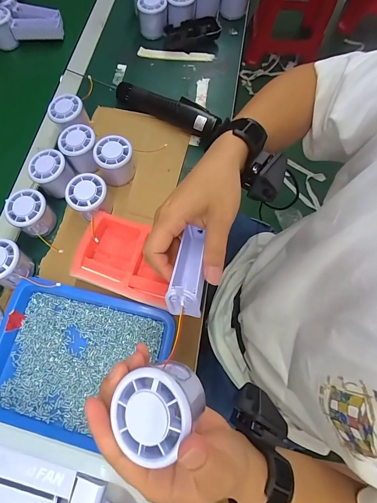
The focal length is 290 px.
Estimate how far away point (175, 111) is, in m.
0.473
